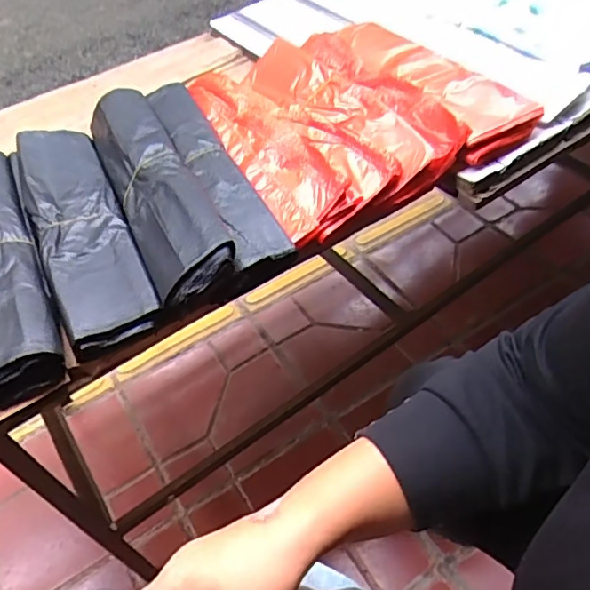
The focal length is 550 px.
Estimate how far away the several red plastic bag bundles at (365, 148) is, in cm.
67.9
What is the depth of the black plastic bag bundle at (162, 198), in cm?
58.1
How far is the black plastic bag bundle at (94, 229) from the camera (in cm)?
58.6
